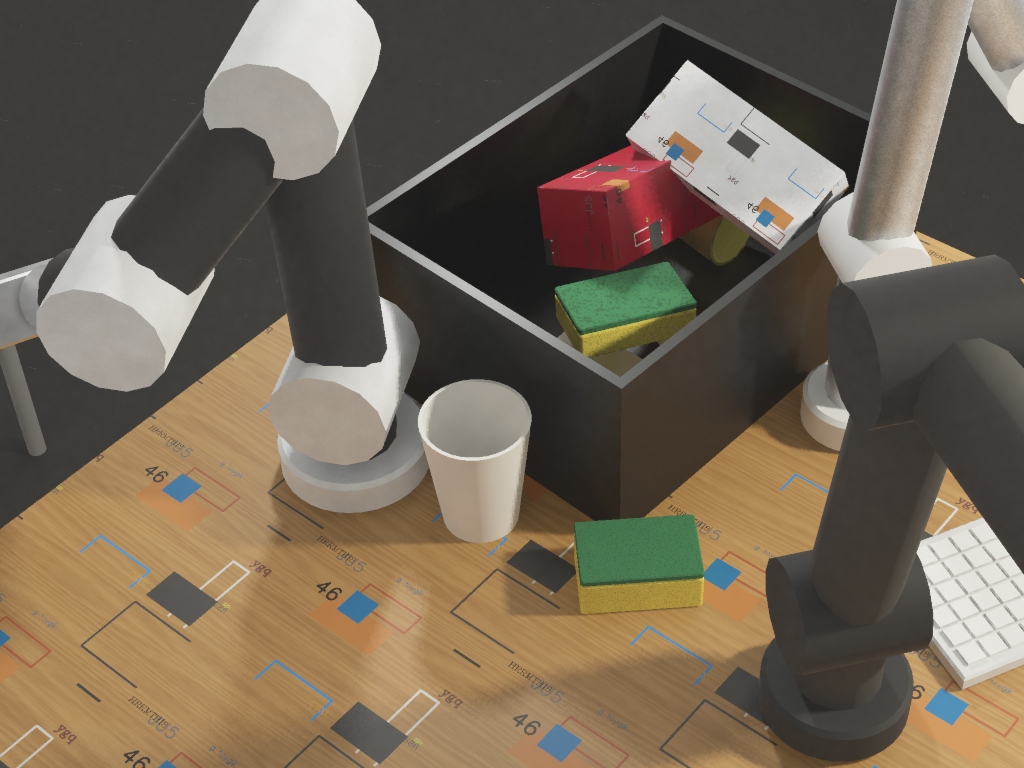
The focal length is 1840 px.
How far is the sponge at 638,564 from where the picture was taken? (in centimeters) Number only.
142
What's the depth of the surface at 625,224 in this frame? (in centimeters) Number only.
153
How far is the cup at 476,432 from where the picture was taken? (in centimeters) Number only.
150
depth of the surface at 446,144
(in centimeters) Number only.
340
